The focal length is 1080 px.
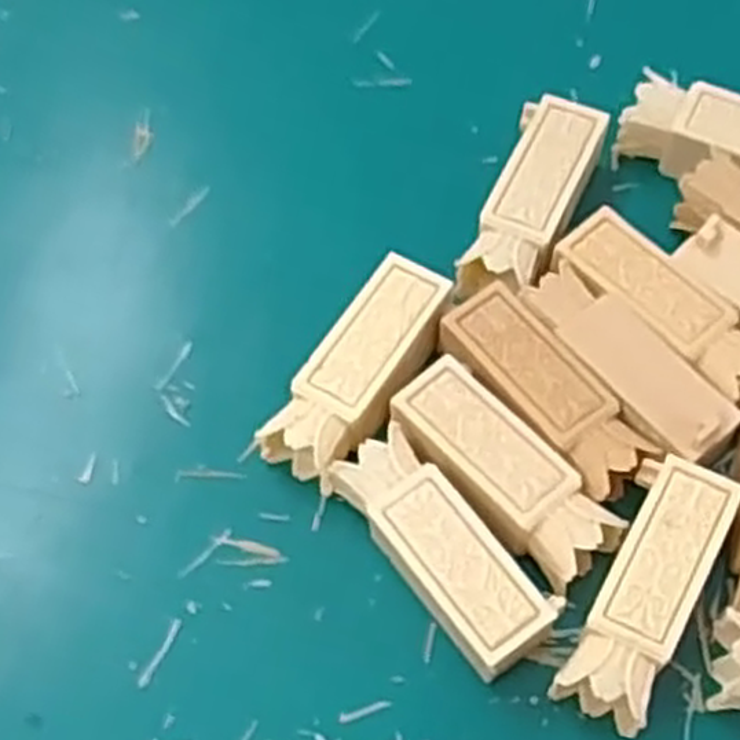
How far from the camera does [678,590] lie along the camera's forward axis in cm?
23.5

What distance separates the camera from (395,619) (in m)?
0.254

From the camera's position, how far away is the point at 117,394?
0.288 meters

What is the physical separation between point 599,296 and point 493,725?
0.360 feet

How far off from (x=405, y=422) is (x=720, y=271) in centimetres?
9.1

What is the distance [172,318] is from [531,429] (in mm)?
105

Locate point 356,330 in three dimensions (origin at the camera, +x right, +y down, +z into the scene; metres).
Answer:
(-0.003, -0.010, 0.272)

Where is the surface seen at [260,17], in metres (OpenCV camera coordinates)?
(-0.034, -0.110, 0.351)

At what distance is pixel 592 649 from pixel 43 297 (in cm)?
17.6

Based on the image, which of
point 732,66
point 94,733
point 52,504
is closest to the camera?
point 94,733

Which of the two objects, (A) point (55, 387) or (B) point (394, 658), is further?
(A) point (55, 387)

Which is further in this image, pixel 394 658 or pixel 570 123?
pixel 570 123

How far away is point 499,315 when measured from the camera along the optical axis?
272 mm

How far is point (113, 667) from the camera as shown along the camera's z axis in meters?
0.251

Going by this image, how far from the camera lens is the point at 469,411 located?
0.259 meters

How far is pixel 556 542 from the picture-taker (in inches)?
9.63

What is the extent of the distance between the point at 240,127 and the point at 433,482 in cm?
13.6

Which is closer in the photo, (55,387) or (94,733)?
(94,733)

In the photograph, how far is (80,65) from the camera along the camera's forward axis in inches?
13.65

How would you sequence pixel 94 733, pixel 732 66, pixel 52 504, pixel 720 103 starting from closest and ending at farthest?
1. pixel 94 733
2. pixel 52 504
3. pixel 720 103
4. pixel 732 66

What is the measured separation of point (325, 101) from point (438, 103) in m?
0.034

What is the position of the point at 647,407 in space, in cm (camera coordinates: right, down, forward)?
(6.7, 0.9, 25.9)

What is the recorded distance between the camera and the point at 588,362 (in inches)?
10.46
